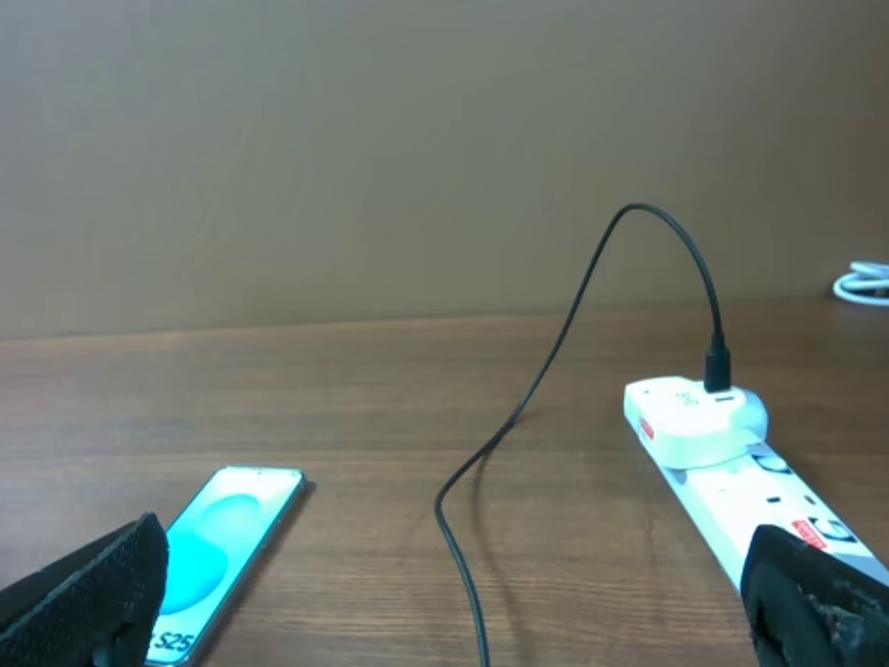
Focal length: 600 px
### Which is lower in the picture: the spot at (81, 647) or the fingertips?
In the picture, the spot at (81, 647) appears lower than the fingertips.

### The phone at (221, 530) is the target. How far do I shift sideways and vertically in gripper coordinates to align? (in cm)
Move 14.5cm to the left and 19.2cm down.

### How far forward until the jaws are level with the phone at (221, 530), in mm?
That'd be 210mm.

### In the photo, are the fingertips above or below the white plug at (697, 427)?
The fingertips appear below the white plug at (697, 427) in the photo.

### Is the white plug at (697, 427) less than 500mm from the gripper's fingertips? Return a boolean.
True

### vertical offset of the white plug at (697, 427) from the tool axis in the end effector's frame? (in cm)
It's 11.9cm down in the gripper's frame.

